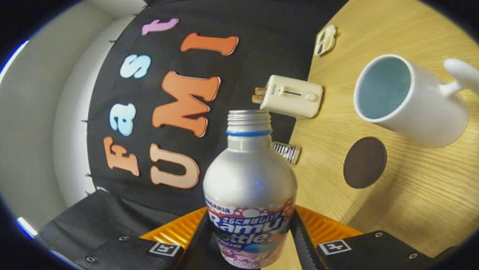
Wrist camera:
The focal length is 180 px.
Query: I'm about to grab the capless bottle. How wide is it? A rough figure will do.
Result: Roughly 58 mm.
Query: Camera-to-capless bottle range? A rough figure will do.
Result: The capless bottle sits about 98 mm away.
